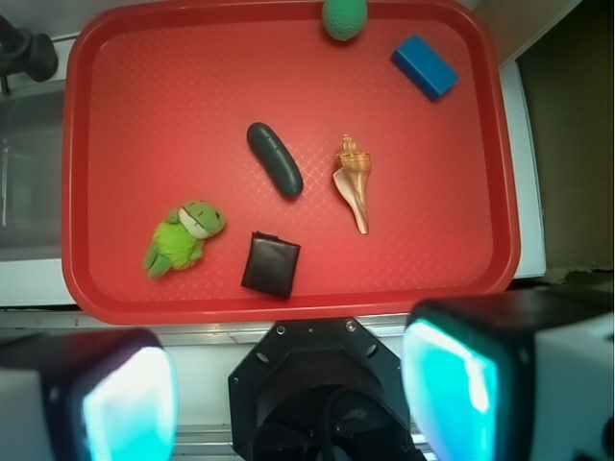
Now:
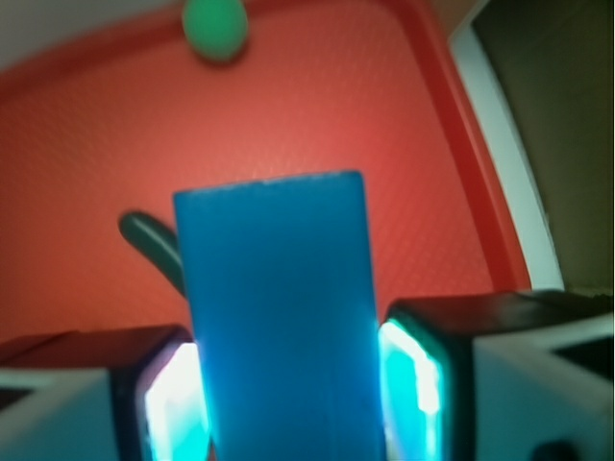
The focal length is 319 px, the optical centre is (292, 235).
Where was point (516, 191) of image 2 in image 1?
[523, 185]
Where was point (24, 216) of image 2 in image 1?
[170, 110]
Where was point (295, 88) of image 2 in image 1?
[385, 74]
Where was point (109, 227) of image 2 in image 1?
[233, 134]
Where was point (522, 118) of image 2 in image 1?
[539, 135]
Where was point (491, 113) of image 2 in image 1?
[517, 127]
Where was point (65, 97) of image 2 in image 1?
[221, 36]
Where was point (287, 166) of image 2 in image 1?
[368, 125]
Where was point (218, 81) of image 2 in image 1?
[333, 54]
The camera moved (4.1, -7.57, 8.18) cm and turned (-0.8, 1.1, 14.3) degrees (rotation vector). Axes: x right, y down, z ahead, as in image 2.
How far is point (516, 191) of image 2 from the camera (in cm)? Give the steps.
Match in image 1: (523, 185)
Lens distortion: too large to triangulate
Depth ≈ 22.2 cm
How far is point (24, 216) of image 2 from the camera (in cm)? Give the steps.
Match in image 1: (170, 110)
Lens distortion: too large to triangulate
Depth ≈ 20.8 cm
